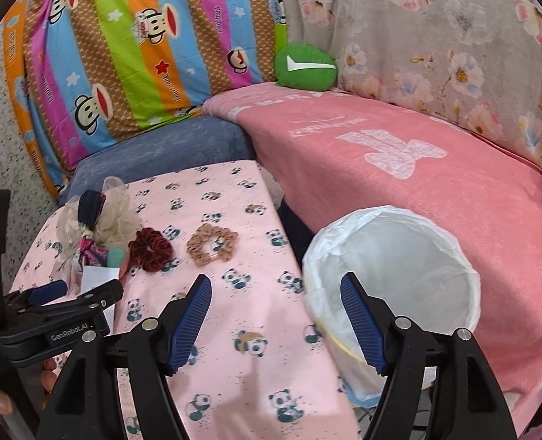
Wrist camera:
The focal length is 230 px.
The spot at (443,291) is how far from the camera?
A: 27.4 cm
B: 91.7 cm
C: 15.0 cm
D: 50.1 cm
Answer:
A: 27.4 cm
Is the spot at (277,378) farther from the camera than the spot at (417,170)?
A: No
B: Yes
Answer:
A: No
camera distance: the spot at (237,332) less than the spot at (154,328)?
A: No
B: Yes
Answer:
A: No
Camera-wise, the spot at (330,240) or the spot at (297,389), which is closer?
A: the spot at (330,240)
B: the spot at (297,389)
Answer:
B: the spot at (297,389)
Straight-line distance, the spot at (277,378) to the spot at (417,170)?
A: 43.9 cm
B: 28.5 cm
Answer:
A: 43.9 cm
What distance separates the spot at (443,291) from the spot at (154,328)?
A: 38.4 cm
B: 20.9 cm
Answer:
A: 38.4 cm
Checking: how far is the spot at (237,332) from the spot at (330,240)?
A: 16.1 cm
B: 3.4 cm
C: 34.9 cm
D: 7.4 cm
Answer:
A: 16.1 cm
